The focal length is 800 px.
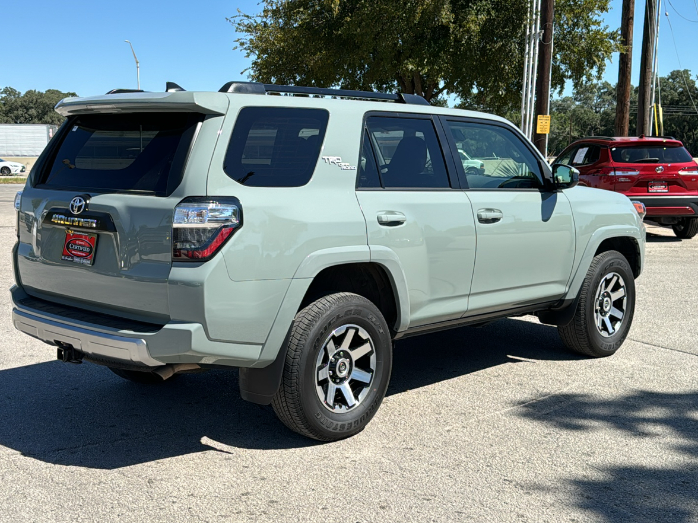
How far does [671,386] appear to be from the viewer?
5.50m

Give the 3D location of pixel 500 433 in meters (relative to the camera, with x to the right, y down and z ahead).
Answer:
(0.86, 0.98, 4.56)

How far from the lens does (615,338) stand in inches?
251

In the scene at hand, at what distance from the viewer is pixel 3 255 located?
1140 centimetres

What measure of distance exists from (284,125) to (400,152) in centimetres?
92

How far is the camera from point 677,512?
3.57 meters

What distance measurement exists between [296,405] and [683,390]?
2.82 meters

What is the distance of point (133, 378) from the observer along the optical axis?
5387mm

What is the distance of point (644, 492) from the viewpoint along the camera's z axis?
12.4ft

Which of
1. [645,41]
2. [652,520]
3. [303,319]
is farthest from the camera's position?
[645,41]

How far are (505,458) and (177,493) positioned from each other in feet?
5.54

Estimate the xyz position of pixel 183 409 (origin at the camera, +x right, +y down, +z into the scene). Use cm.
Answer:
(-103, 92, 493)

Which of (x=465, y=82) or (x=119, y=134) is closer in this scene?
(x=119, y=134)

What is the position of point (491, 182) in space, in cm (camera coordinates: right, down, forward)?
(95, -53, 540)

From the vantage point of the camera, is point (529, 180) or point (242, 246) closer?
point (242, 246)

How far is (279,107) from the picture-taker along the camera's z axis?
4213mm

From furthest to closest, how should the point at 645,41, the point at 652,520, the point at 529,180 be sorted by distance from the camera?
the point at 645,41
the point at 529,180
the point at 652,520

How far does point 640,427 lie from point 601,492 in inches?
41.1

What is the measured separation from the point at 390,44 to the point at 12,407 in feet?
75.7

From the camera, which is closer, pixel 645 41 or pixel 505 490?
pixel 505 490

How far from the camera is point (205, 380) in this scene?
18.2ft

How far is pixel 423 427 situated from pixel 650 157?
410 inches

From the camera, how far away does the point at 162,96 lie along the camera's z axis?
3.90 meters
